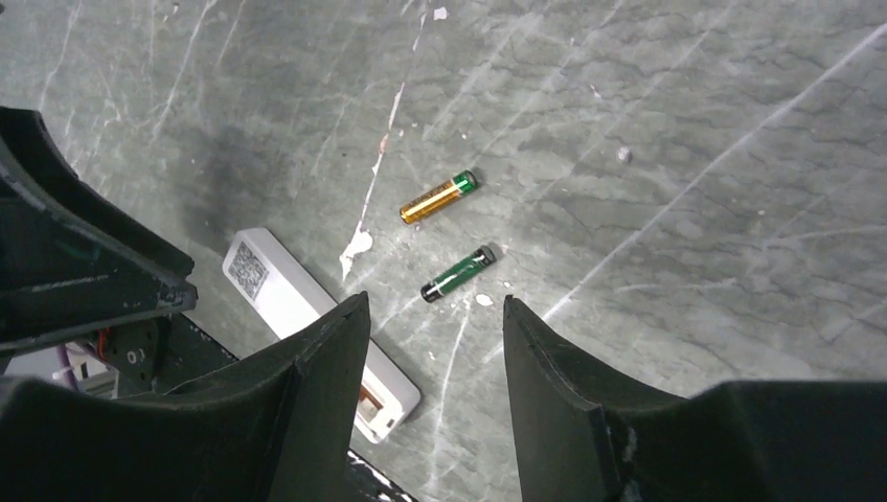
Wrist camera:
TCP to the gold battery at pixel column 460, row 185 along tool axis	3.2 inches
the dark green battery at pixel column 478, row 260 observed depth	8.6 inches
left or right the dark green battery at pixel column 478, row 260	right
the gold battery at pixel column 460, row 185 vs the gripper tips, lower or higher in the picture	higher
